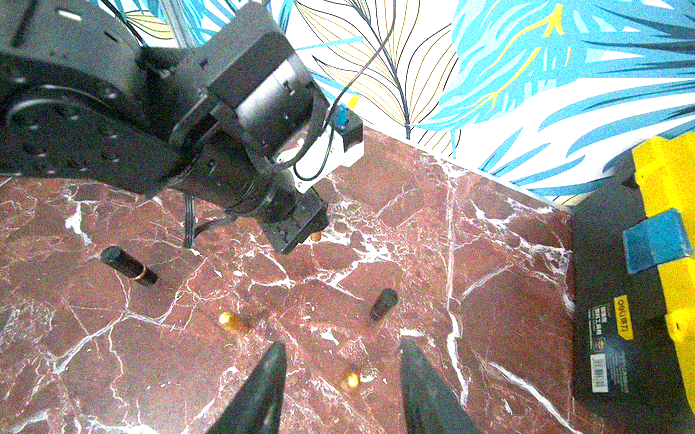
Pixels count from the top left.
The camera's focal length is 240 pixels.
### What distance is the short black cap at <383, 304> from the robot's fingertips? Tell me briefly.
203 millimeters away.

